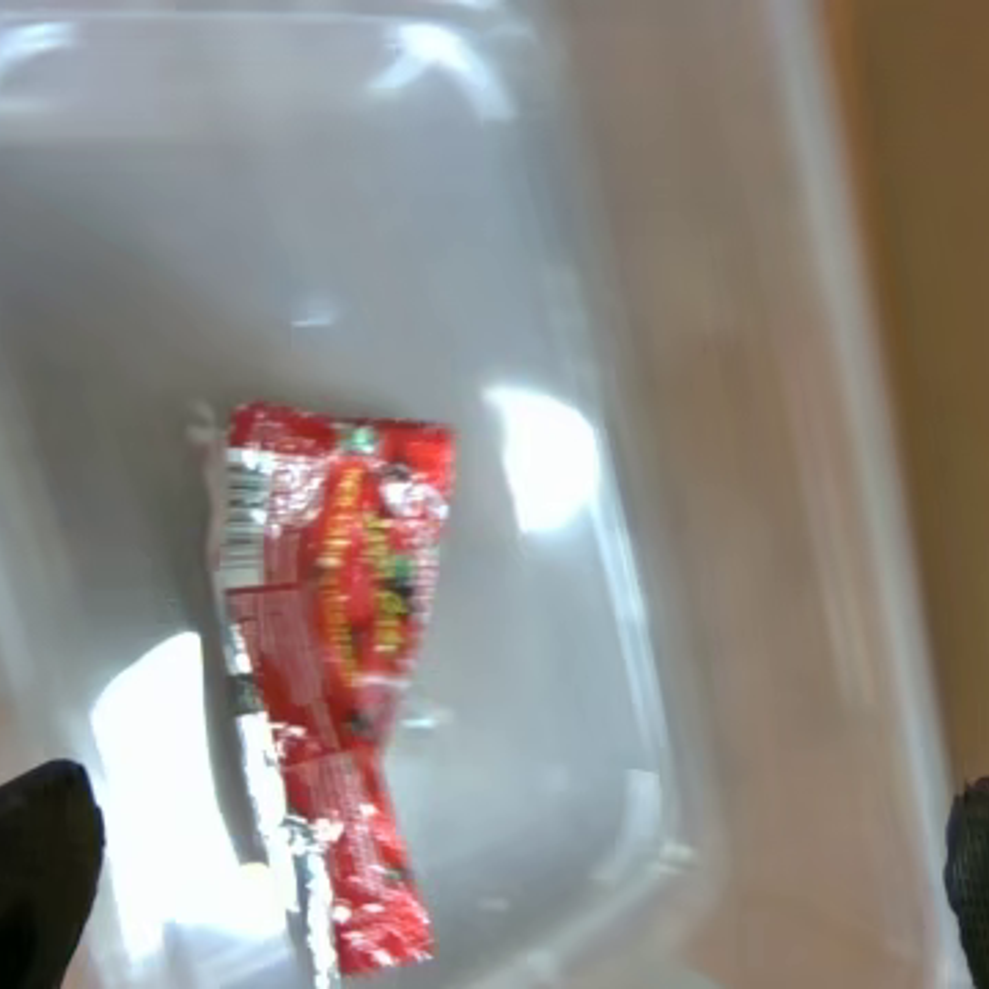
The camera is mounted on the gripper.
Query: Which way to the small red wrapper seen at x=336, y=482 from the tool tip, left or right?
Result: left
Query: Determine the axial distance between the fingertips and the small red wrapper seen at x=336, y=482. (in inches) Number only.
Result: 5
